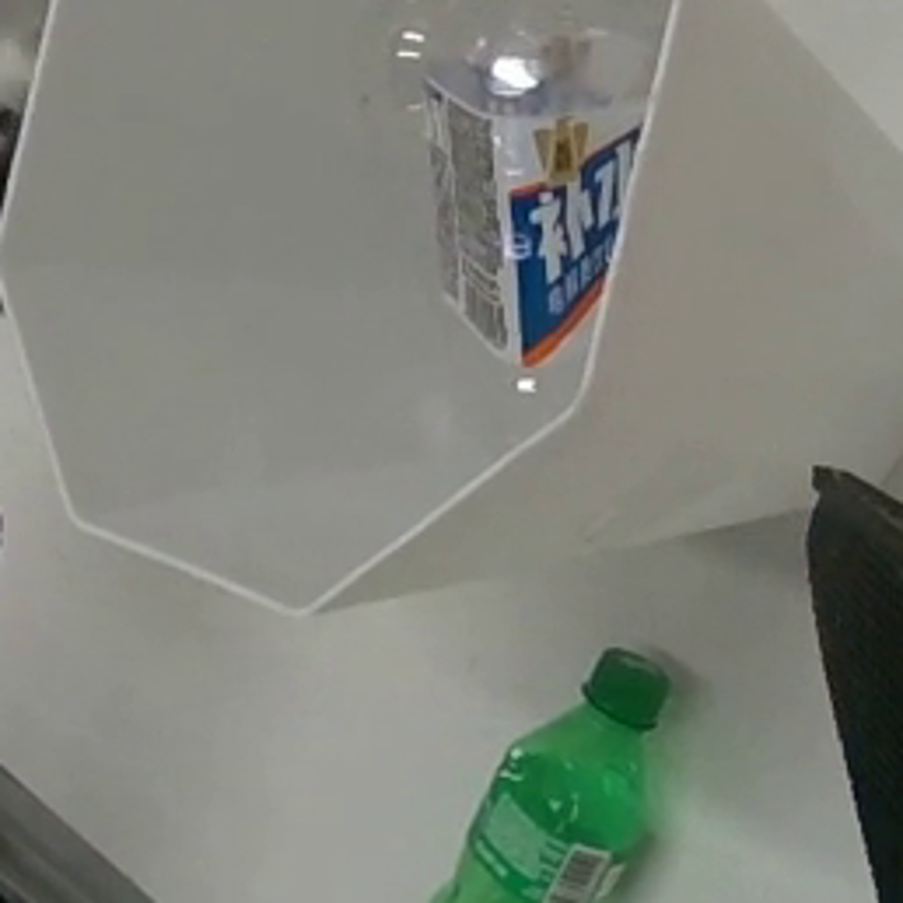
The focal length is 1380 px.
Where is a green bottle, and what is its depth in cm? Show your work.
Location: (561, 827)
Endpoints: (484, 801), (617, 877)
Size in pixels = √((617 - 484)² + (877 - 801)²) = 153 px
True size ≈ 5.9 cm
Distance = focal length · true size / size in pixels = 1380 · 5.9 / 153 = 53.2 cm
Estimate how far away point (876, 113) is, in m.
0.542
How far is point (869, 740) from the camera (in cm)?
12.7
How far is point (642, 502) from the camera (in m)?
0.338
